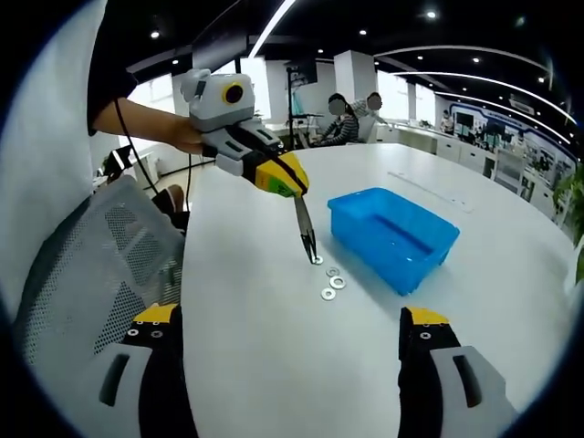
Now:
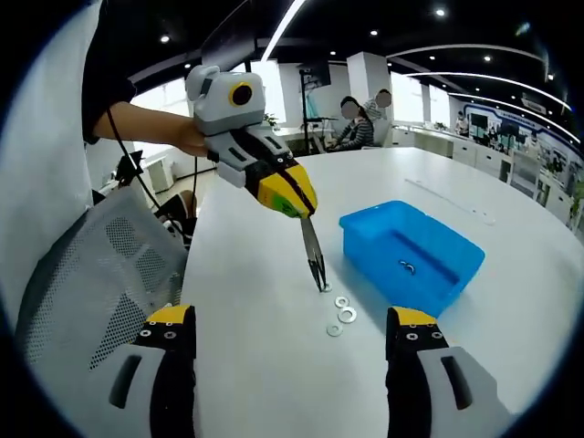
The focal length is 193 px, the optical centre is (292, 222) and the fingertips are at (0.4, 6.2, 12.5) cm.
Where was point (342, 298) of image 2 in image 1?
[333, 269]
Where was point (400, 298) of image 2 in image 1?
[384, 269]
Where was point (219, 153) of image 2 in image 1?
[217, 147]
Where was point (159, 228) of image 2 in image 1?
[157, 214]
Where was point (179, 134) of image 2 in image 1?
[173, 132]
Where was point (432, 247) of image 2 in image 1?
[412, 228]
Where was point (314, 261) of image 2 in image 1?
[306, 235]
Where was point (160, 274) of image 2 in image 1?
[158, 258]
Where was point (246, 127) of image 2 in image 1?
[239, 122]
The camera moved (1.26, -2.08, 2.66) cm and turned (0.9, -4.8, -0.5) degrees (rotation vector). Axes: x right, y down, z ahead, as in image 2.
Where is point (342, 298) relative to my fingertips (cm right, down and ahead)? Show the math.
Match in image 1: (333, 269)
Lens distortion: too large to triangulate
Depth by eye ≈ 19.6 cm
Right of the camera ≈ 5.5 cm
Down from the camera ≈ 8.4 cm
Offset = (right, down, depth) − fingertips = (5.5, 8.4, 19.6) − (0.4, 6.2, 12.5) = (5.1, 2.2, 7.1) cm
Between the fingers? no
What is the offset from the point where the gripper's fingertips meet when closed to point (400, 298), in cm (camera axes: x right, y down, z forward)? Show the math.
Match in image 1: (384, 269)
Lens distortion: too large to triangulate
Depth by eye ≈ 16.2 cm
Right of the camera ≈ 10.8 cm
Down from the camera ≈ 7.7 cm
Offset = (right, down, depth) − fingertips = (10.8, 7.7, 16.2) − (0.4, 6.2, 12.5) = (10.4, 1.5, 3.7) cm
Between the fingers? no
